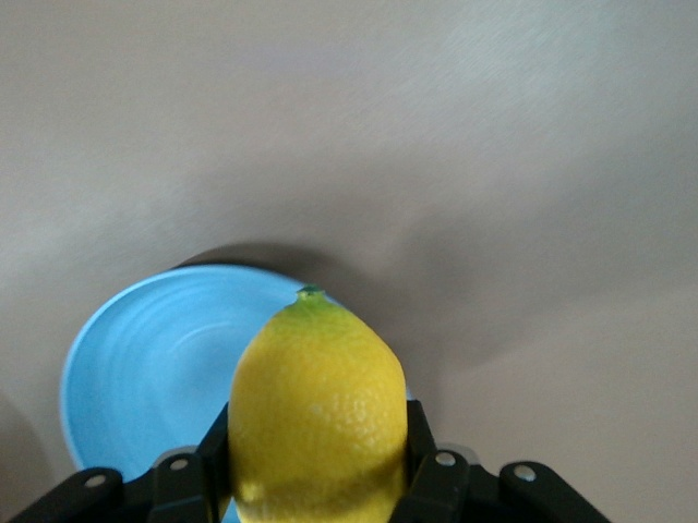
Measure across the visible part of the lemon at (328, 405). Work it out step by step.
Real span: about 5.4 cm
Edges: (228, 405), (406, 405)
Span in pixels = 406 - 228 = 178 px
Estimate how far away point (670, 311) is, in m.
0.22
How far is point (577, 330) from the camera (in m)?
0.23
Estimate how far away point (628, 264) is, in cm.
21.4
